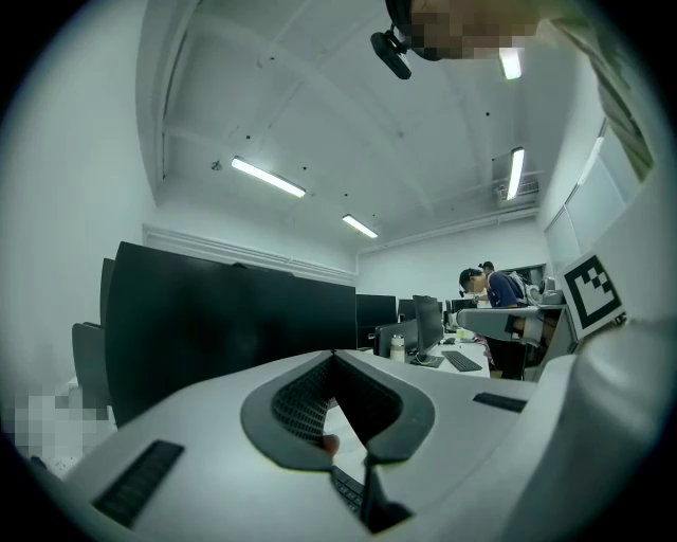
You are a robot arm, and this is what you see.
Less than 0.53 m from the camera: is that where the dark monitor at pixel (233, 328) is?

Yes

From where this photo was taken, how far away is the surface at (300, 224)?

Close to 3.9 m.

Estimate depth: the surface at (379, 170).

The depth is 2.6 m.

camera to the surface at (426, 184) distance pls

The depth is 2.8 m.

